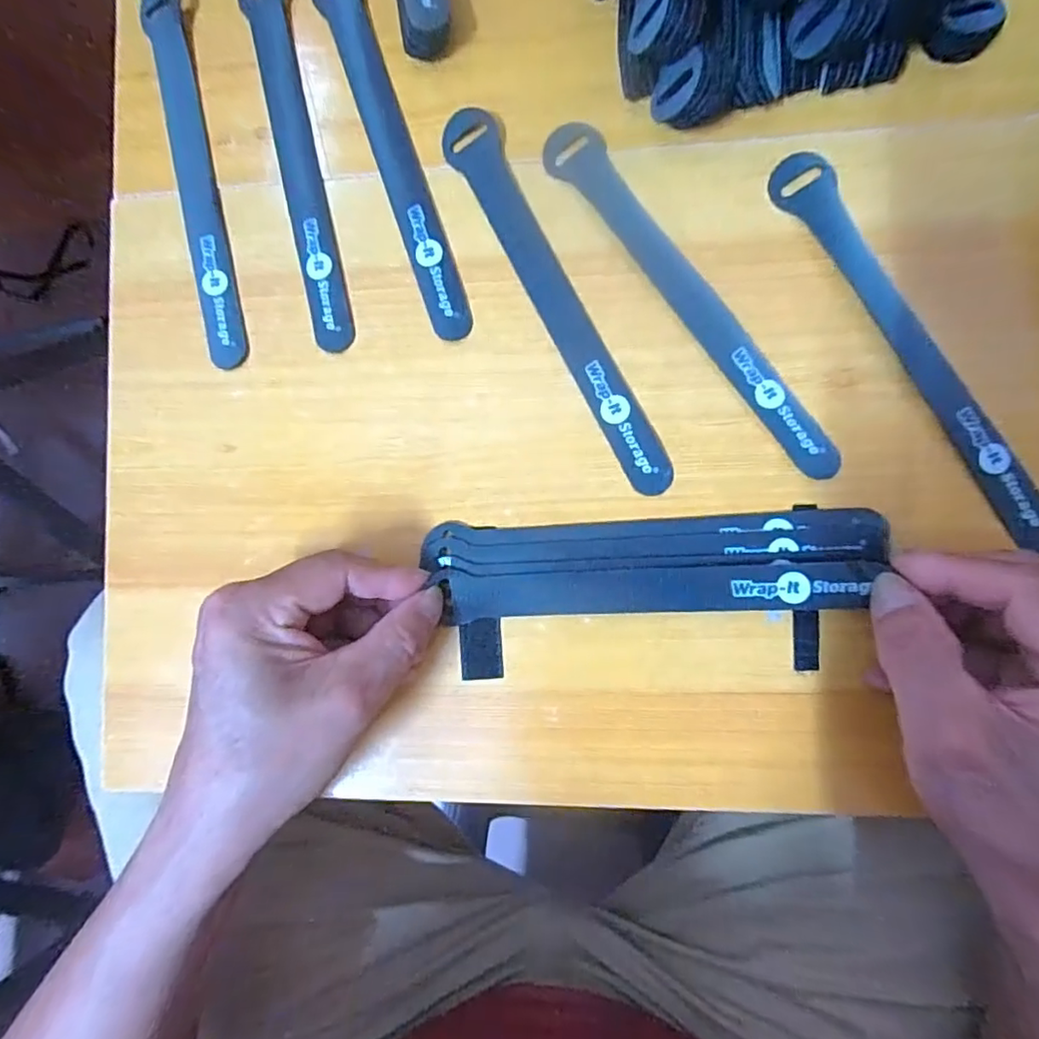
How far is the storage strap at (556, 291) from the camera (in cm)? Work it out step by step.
Endpoints: (457, 111), (651, 495)
Physical span ≈ 19.9 cm
Apparent span = √((651 − 457)² + (495 − 111)²) = 430 px
Focal length ≈ 590 px
Depth = focal length × physical span ÷ apparent span = 590 × 19.9 ÷ 430 = 27.3 cm
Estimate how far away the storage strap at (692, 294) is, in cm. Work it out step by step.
Endpoints: (553, 131), (840, 466)
Physical span ≈ 19.9 cm
Apparent span = √((840 − 553)² + (466 − 131)²) = 441 px
Depth = focal length × physical span ÷ apparent span = 590 × 19.9 ÷ 441 = 26.6 cm
